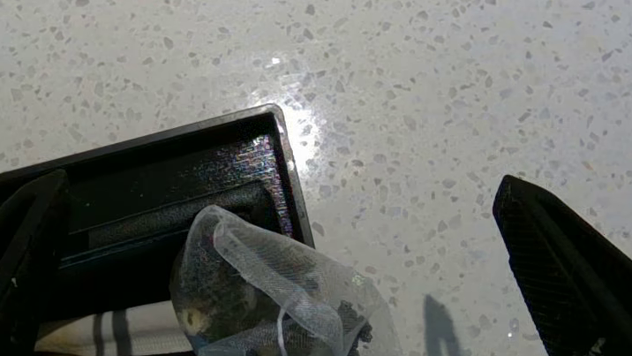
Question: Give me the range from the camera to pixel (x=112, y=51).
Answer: 236 millimeters

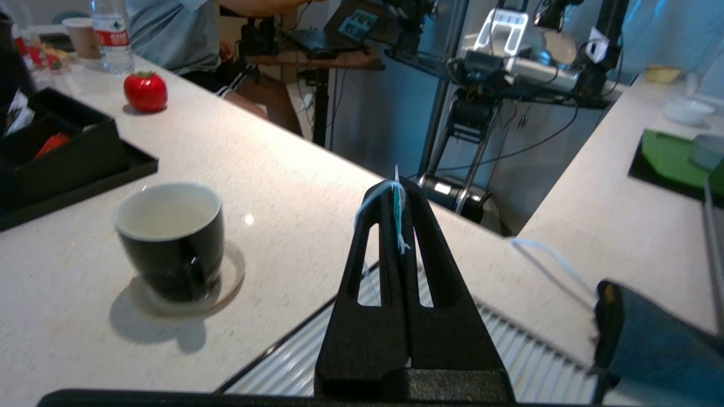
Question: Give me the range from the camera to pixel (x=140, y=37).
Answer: 1293 millimeters

